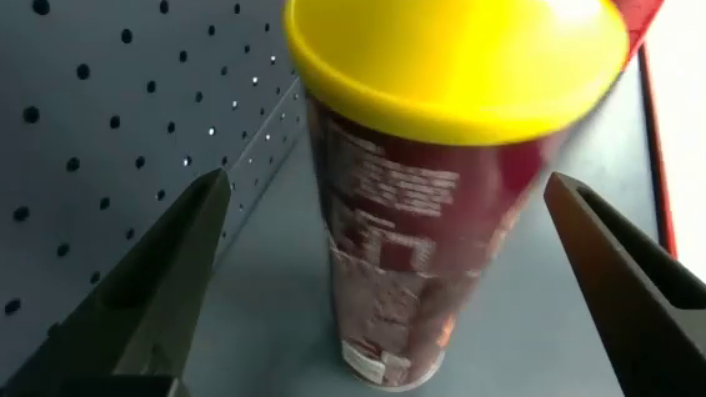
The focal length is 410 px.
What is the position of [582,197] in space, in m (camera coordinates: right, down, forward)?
(0.062, 0.000, 0.109)

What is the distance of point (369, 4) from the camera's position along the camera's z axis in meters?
0.080

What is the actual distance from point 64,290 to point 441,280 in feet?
0.496

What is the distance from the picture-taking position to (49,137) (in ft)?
0.483

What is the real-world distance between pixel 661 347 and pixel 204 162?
22.0 cm

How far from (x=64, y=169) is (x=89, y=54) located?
0.044 m

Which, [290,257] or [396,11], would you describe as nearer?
[396,11]

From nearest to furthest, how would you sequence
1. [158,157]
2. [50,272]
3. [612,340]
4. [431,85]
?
[431,85] < [612,340] < [50,272] < [158,157]

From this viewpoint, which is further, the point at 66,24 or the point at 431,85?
the point at 66,24

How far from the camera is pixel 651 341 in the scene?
8.0 cm

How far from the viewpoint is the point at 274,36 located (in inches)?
11.05

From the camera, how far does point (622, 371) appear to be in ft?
0.292

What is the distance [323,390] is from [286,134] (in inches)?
7.57

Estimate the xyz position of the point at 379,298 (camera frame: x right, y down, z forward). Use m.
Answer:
(0.009, 0.033, 0.132)

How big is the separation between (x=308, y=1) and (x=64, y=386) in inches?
3.13

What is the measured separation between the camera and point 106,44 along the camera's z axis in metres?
0.161

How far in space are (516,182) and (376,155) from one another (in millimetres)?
33

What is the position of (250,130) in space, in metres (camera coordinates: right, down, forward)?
(-0.069, -0.045, 0.277)

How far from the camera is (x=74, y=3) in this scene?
14.6 cm

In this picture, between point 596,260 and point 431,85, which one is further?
point 596,260

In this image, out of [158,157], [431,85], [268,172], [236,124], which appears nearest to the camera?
[431,85]

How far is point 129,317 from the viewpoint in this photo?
2.85 inches

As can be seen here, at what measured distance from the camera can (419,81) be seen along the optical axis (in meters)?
0.072
